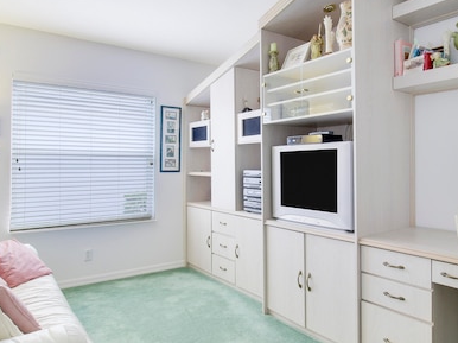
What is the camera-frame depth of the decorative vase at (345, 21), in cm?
211.9
